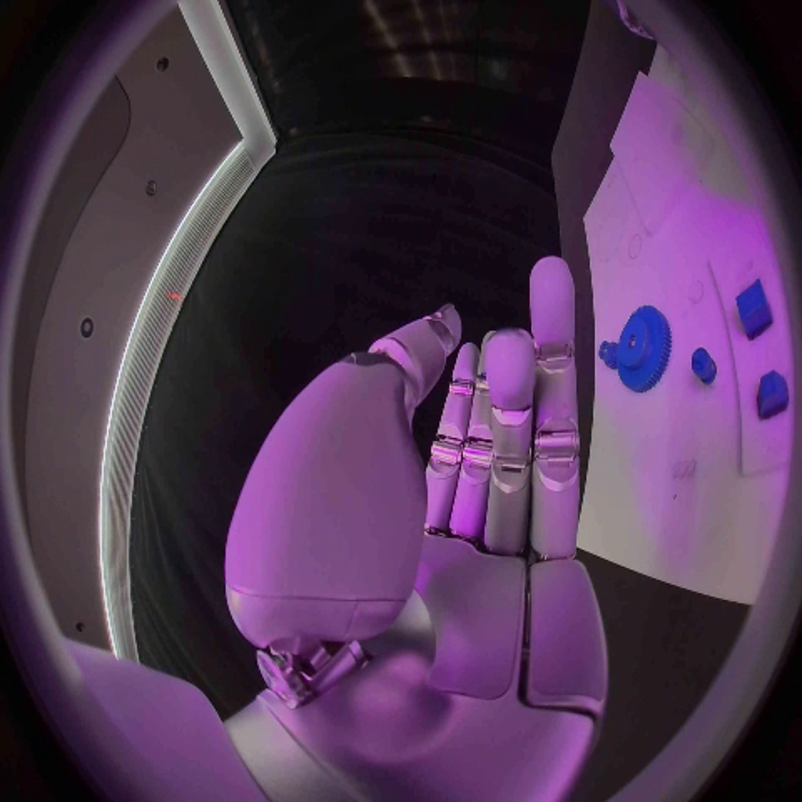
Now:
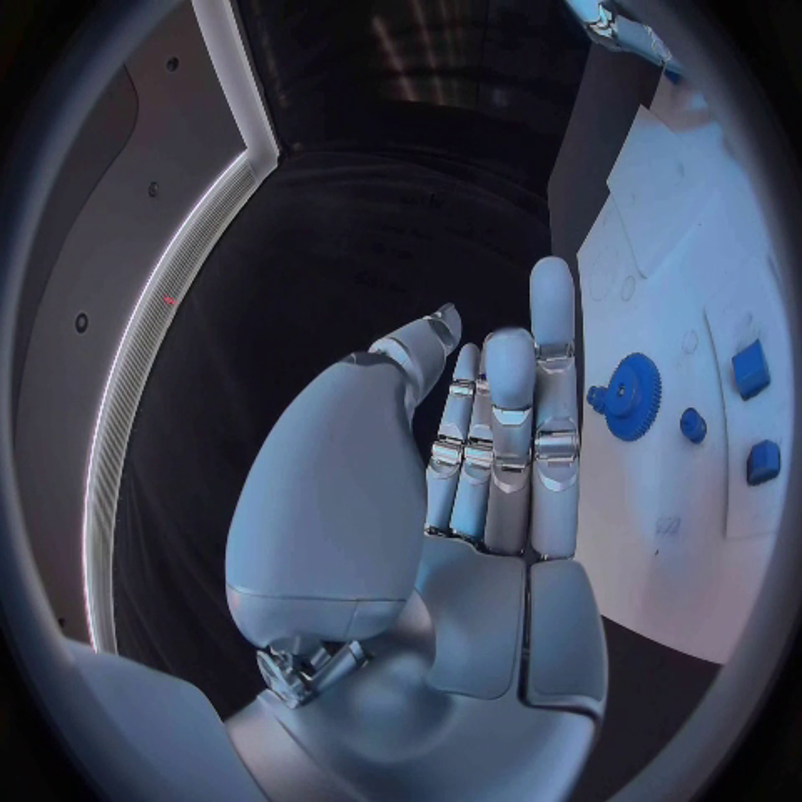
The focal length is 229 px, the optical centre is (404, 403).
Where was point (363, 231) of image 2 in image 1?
[366, 209]
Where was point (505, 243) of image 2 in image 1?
[510, 214]
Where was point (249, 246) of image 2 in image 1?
[252, 234]
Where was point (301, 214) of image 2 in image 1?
[302, 198]
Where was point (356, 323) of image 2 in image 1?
[364, 300]
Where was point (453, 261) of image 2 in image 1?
[458, 234]
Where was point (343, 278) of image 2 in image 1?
[348, 256]
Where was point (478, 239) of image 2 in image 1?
[483, 211]
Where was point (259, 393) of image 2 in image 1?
[270, 376]
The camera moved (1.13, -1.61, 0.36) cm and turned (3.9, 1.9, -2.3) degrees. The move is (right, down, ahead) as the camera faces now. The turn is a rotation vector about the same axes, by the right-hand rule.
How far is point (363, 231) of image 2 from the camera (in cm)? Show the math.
Same point in image 1: (366, 209)
Lens distortion: too large to triangulate
Depth by eye ≈ 76.2 cm
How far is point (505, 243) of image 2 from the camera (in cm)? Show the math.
Same point in image 1: (510, 214)
Lens distortion: too large to triangulate
Depth by eye ≈ 72.8 cm
